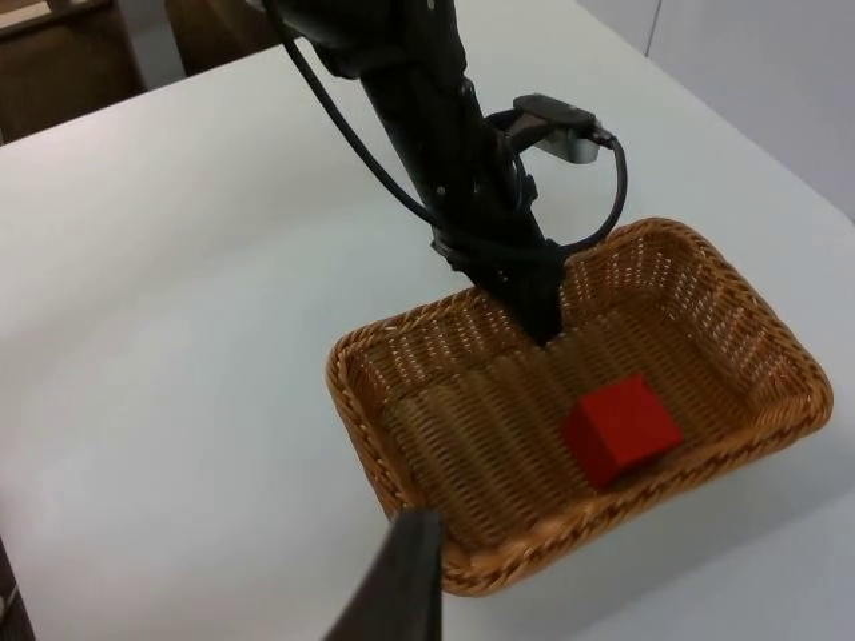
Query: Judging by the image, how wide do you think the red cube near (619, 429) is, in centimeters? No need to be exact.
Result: Approximately 7 centimeters
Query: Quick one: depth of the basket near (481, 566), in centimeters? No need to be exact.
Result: Approximately 47 centimeters
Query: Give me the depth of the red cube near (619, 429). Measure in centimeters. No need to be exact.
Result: Approximately 50 centimeters
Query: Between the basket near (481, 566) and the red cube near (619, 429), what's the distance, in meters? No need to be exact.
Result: Approximately 0.12 meters
